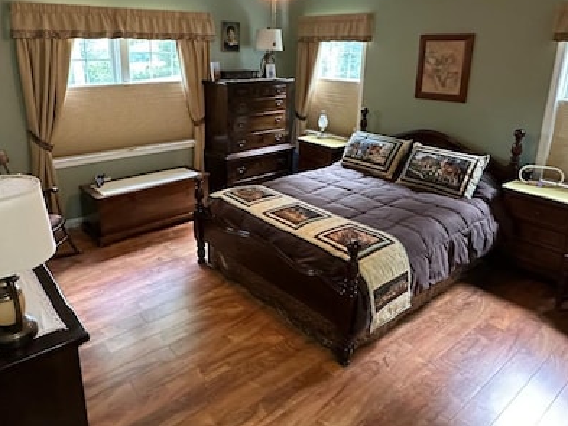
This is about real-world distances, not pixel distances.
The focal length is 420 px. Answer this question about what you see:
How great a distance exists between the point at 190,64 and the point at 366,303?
10.5 ft

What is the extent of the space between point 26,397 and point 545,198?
136 inches

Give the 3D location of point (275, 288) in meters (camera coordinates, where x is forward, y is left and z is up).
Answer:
(2.98, 0.07, -0.50)

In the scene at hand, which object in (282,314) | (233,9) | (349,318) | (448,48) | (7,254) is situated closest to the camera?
(7,254)

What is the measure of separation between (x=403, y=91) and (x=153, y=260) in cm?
296

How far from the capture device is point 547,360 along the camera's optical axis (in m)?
2.77

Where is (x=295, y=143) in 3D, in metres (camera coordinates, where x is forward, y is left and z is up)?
(5.48, -0.13, 0.93)

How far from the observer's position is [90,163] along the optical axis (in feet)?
13.2

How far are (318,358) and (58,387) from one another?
63.7 inches

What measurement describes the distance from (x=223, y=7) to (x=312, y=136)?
1837 mm

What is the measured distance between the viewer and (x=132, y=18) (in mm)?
3778

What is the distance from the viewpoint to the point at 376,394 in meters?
2.45

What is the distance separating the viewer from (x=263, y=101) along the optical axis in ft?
15.2

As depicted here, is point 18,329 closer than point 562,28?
Yes

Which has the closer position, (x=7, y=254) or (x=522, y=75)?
(x=7, y=254)

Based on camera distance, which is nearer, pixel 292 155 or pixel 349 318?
pixel 349 318

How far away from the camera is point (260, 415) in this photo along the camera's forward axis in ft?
7.50

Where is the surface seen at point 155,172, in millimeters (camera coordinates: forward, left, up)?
(4494, 1425, 457)

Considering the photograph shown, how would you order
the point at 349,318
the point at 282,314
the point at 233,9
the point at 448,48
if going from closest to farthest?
the point at 349,318, the point at 282,314, the point at 448,48, the point at 233,9

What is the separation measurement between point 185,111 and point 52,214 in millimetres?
1810

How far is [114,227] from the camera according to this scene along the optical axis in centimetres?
387

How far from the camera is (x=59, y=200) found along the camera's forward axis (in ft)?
12.9

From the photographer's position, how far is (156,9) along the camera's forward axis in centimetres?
396
